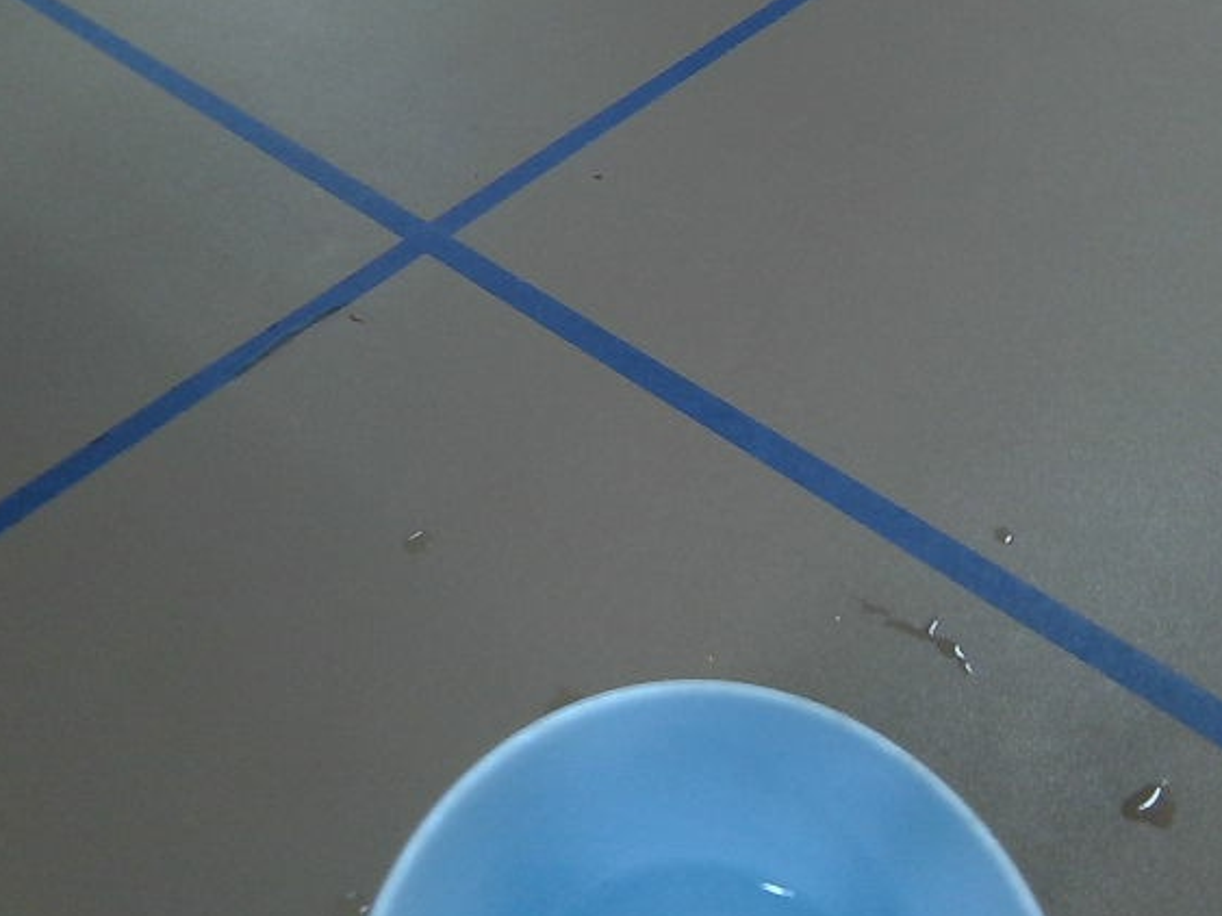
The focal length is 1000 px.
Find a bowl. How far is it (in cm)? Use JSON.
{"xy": [676, 836], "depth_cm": 15.2}
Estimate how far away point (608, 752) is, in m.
0.130
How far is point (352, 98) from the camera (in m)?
0.364
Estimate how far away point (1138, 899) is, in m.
0.185
